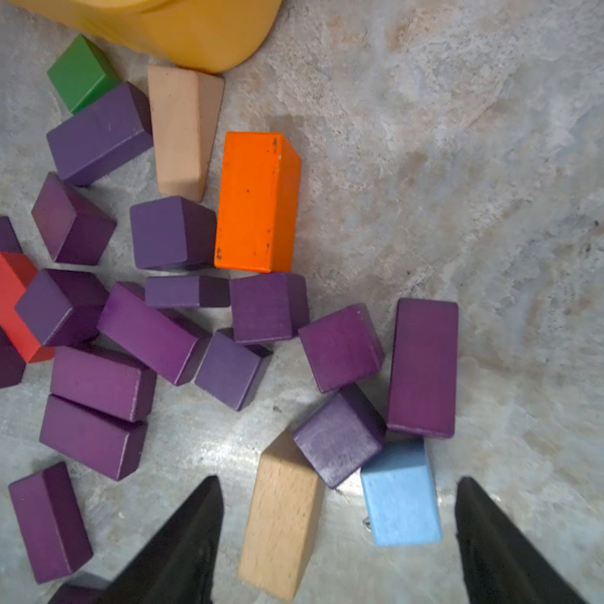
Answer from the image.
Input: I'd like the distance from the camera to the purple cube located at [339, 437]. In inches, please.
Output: 6.3 in.
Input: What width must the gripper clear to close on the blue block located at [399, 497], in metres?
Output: 0.033 m.
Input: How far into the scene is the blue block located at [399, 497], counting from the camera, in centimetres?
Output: 15.6 cm.
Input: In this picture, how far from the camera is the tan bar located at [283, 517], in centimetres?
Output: 16.6 cm.
